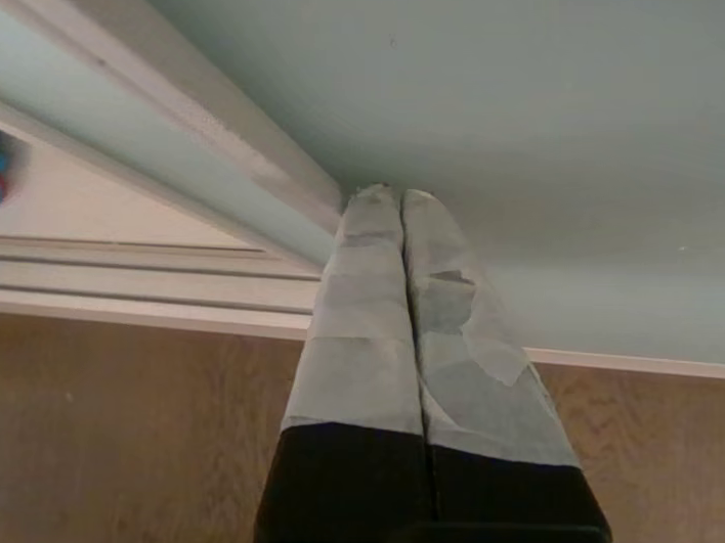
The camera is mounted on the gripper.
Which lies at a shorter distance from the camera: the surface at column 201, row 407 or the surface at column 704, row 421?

surface at column 704, row 421

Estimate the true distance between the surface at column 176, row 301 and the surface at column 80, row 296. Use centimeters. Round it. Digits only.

15

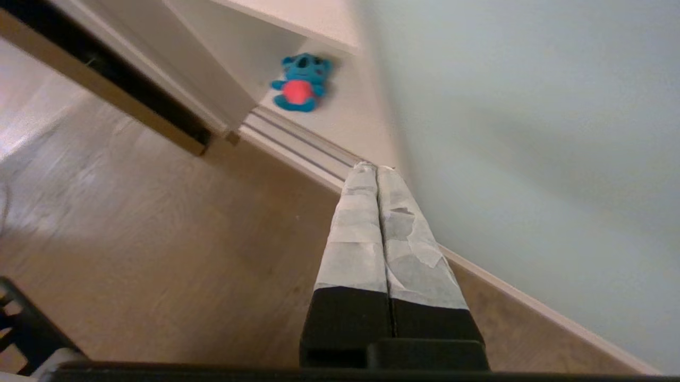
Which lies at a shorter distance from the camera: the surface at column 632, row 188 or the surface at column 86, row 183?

surface at column 632, row 188

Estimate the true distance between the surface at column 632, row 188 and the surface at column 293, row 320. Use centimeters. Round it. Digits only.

78

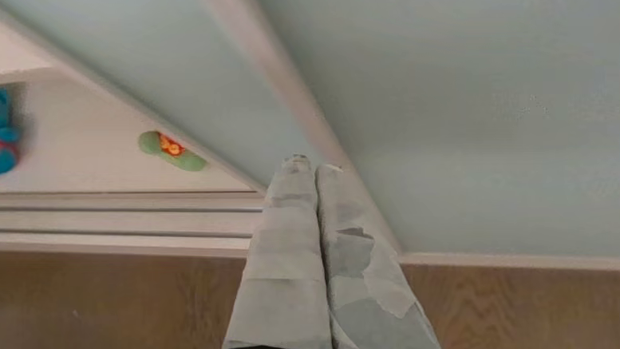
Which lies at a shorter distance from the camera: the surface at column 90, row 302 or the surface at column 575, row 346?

surface at column 575, row 346

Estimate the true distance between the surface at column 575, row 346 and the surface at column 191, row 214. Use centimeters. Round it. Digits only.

62

